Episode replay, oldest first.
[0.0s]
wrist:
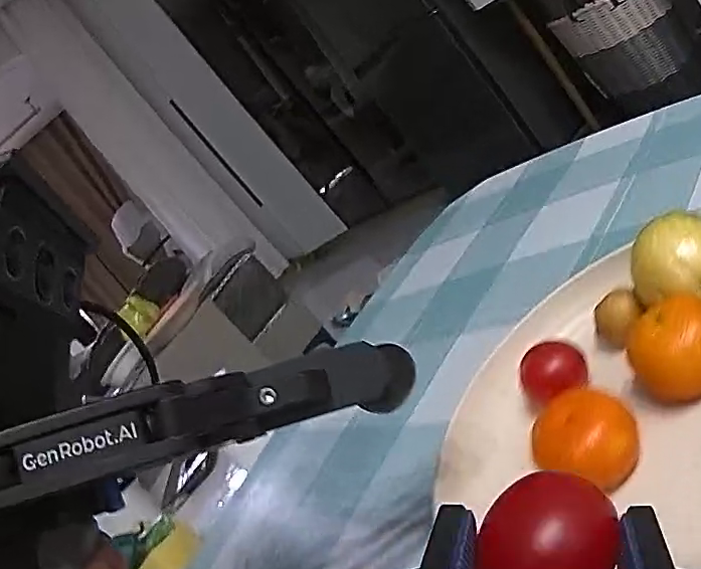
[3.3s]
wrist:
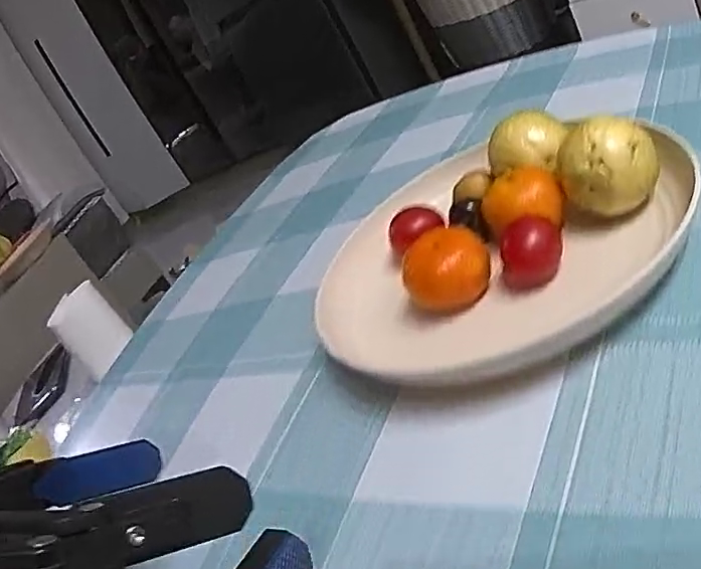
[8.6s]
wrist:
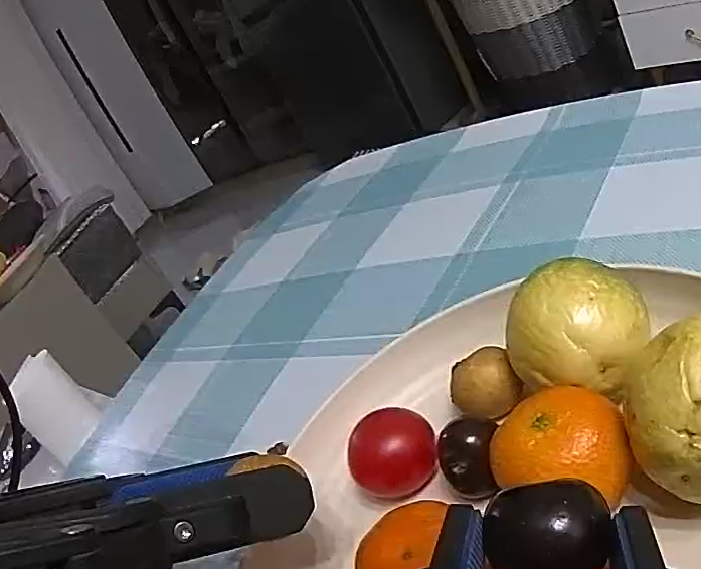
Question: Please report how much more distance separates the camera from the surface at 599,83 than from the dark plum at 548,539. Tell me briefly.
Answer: About 4.7 feet.

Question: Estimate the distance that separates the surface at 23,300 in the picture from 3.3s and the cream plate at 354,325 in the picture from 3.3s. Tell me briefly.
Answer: roughly 3.5 feet

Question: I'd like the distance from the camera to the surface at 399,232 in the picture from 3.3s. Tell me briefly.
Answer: 1.0 feet.

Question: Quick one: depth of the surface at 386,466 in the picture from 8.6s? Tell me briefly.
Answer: Estimated at 0.6 feet.

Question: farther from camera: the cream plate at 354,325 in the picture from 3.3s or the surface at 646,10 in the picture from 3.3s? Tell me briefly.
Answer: It would be the surface at 646,10 in the picture from 3.3s.

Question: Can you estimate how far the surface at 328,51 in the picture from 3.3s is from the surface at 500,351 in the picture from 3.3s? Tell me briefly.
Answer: roughly 6.2 feet

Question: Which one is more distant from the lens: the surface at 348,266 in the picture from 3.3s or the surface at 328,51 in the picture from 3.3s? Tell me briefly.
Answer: I think the surface at 328,51 in the picture from 3.3s.

